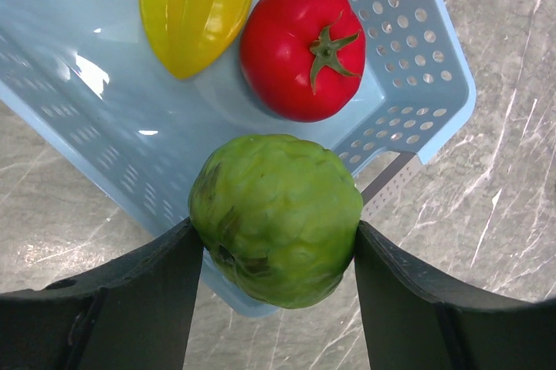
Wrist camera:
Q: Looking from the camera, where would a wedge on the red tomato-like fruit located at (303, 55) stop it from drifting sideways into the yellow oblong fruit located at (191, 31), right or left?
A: left
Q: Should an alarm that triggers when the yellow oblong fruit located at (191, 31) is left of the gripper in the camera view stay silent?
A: no
